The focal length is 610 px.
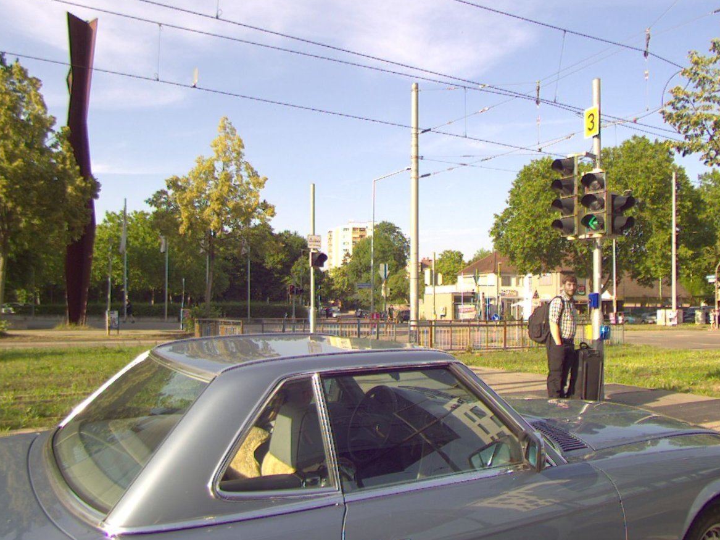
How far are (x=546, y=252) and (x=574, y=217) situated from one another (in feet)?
179

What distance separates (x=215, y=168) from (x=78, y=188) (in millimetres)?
8892

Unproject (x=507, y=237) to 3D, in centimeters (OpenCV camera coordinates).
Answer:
(1353, -279, 5641)

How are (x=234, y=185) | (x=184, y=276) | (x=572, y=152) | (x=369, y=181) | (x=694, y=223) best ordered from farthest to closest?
(x=184, y=276)
(x=694, y=223)
(x=369, y=181)
(x=234, y=185)
(x=572, y=152)

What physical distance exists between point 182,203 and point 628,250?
4084 centimetres

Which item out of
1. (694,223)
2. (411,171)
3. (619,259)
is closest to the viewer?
(411,171)

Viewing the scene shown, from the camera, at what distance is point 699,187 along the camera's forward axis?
73.5m

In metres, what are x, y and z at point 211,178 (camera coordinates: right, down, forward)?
(-8.20, -4.83, 33.45)

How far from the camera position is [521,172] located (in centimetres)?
5490

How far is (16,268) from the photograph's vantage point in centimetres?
3838

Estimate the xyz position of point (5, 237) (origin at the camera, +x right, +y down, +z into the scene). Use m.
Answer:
(-16.32, -1.43, 27.67)

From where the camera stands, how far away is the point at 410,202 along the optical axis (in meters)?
21.9

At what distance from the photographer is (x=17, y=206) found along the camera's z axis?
24752 mm

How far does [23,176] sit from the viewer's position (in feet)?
82.8

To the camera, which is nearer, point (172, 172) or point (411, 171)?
point (411, 171)

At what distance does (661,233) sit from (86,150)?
4562cm

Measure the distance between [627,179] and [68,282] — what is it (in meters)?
44.3

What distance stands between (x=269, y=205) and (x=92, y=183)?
28.2ft

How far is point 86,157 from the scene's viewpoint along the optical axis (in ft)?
119

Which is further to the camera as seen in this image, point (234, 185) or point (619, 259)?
point (619, 259)

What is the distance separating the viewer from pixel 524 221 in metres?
53.5

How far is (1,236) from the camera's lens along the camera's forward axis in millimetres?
27167

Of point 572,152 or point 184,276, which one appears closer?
point 572,152
